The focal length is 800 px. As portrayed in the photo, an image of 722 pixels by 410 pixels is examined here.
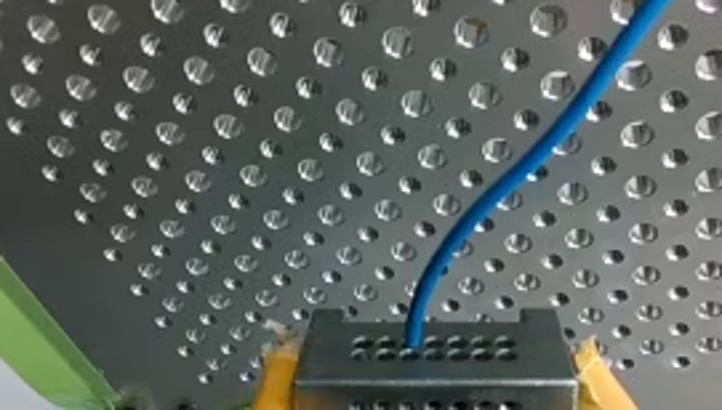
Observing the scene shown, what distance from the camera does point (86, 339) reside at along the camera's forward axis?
0.357m

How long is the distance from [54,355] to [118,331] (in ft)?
0.141

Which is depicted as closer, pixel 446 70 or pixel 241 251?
pixel 446 70

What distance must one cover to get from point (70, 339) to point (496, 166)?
8.46 inches

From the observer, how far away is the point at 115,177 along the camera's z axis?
280 millimetres

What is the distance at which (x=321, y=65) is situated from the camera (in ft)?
0.765

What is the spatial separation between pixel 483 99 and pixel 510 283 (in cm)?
8.0

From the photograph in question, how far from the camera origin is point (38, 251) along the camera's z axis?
12.50 inches

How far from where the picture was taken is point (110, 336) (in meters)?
0.352

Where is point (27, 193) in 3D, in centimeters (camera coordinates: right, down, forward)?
(-11.7, -0.4, 29.4)

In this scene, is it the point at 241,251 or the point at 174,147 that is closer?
the point at 174,147

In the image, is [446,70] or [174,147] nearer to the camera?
[446,70]

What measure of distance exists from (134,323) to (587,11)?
0.746 ft

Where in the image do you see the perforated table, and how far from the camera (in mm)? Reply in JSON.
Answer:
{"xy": [118, 121], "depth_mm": 263}

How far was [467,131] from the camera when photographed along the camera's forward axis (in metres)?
0.241

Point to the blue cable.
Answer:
(544, 147)

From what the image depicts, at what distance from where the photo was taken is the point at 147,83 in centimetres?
25.1

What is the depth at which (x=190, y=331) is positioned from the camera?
13.50 inches

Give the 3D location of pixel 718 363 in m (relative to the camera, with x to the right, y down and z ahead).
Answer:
(0.136, 0.060, 0.295)

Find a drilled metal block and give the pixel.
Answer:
[438,387]
